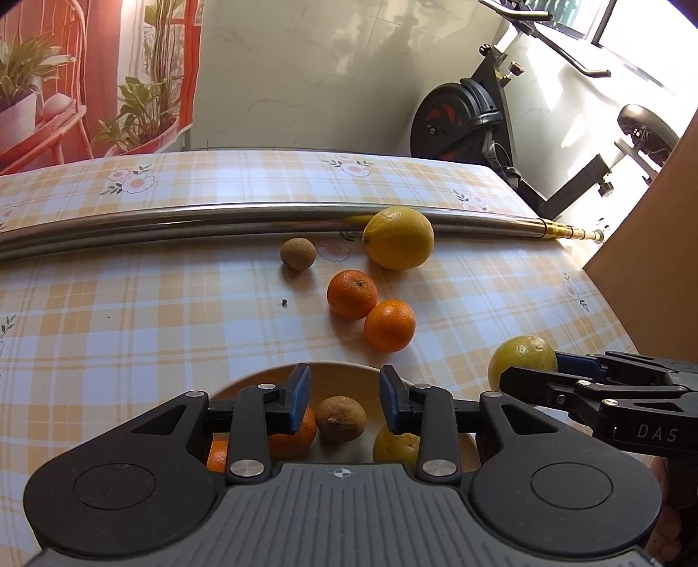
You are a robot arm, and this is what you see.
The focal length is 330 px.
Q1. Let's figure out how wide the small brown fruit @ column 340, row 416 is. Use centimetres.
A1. Looks like 2.8 centimetres.

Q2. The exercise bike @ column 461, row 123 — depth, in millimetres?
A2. I'd estimate 1038 millimetres.

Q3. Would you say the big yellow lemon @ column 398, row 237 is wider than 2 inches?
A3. Yep.

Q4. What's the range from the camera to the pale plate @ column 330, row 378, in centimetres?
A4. It's 19.2 centimetres away.

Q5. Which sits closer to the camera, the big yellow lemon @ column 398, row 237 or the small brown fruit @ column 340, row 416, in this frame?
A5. The small brown fruit is closer.

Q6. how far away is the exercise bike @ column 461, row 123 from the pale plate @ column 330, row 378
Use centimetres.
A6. Close to 118.0 centimetres.

